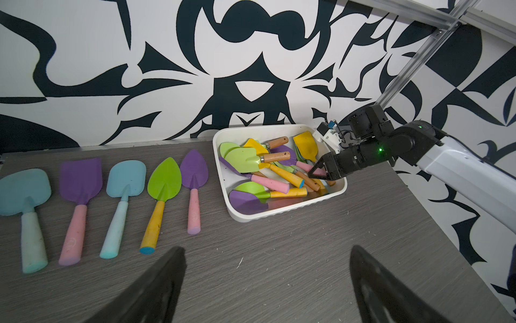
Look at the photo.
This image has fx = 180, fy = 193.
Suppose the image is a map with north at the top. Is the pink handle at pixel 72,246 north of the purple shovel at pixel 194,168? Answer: no
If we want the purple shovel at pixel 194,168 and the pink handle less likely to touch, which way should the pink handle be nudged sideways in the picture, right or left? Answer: left
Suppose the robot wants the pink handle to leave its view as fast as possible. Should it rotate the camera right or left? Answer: right
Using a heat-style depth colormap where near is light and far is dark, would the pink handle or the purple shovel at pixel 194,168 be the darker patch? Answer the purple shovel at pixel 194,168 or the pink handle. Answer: the purple shovel
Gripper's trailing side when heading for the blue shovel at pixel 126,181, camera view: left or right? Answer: right
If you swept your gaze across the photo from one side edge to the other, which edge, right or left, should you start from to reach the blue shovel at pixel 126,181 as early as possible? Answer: left
